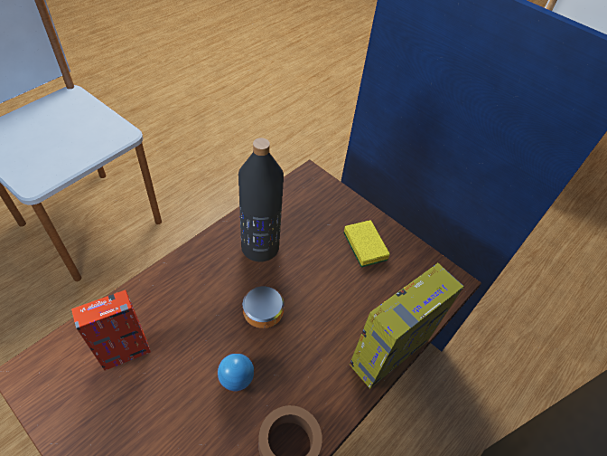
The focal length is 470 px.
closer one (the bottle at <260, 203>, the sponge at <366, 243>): bottle
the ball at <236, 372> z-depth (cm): 83
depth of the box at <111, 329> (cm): 79
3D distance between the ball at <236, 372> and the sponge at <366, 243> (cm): 43
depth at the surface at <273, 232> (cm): 99
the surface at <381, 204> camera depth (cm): 147
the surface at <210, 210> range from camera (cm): 200
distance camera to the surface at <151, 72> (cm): 258
